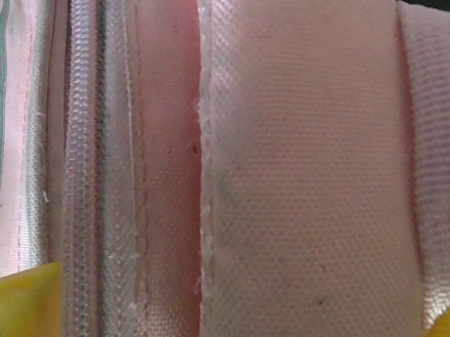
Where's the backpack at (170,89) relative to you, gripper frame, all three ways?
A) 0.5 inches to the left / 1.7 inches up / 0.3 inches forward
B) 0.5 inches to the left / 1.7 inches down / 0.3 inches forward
A)
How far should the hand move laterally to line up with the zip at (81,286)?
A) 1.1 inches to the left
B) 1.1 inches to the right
A)
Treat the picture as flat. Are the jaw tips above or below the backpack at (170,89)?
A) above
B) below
B)
